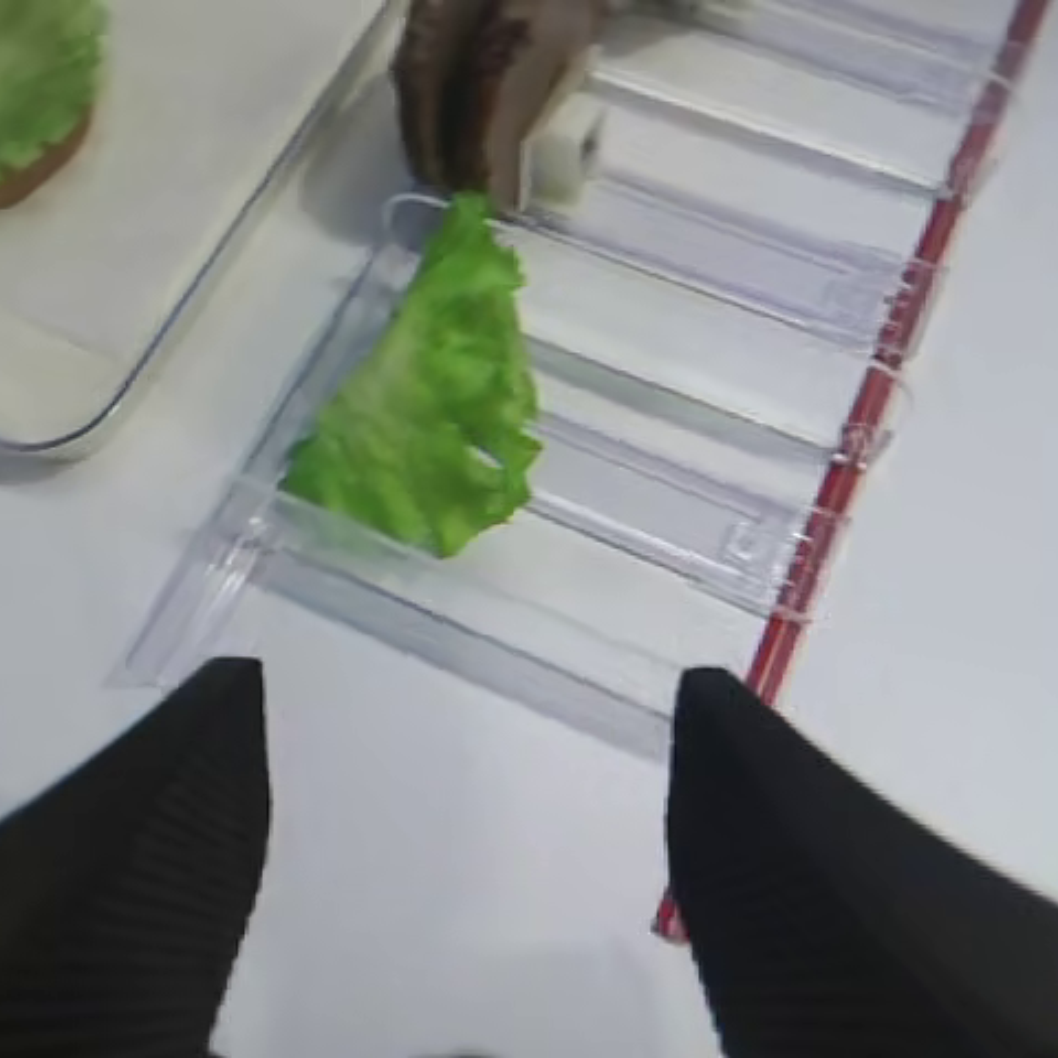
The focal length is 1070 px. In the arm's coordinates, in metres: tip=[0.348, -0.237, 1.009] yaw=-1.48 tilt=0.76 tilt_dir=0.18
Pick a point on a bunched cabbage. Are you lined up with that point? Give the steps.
Bunched cabbage: pixel (424, 406)
Where the gripper would land if lowered straight down: (528, 841)
Error right in the picture ≈ -0.027 m
Error up in the picture ≈ 0.112 m
Picture right, in the arm's axes = (cos(yaw), sin(yaw)) = (cos(-1.48), sin(-1.48)) = (0.091, -0.996)
Picture up, in the arm's axes = (-sin(yaw), cos(yaw)) = (0.996, 0.091)
Move = error right × picture right + error up × picture up = -0.027 × (0.091, -0.996) + 0.112 × (0.996, 0.091) = (0.109, 0.037) m
Goal = tip + move = (0.348, -0.237) + (0.109, 0.037) = (0.457, -0.200) m
Length of the move = √(0.109² + 0.037²) = 0.115 m
Lined up (within 0.02 m)? 0.115 ≥ 0.02, so no
